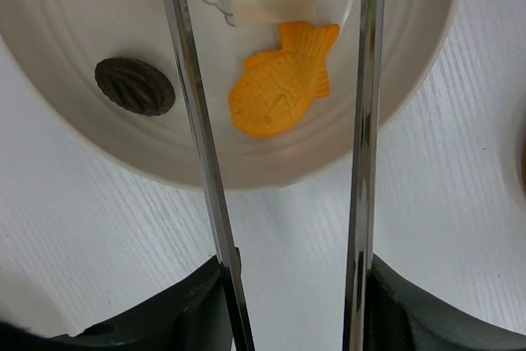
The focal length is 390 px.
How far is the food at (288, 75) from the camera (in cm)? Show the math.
Actual span ≈ 6.5 cm
Endpoints: (238, 127), (337, 25)
Apparent span = √((337 − 238)² + (127 − 25)²) = 142 px
Depth = focal length × actual span / apparent span = 390 × 6.5 / 142 = 17.9 cm
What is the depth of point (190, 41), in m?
0.182
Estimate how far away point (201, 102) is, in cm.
19.1
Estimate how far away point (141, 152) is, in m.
0.189
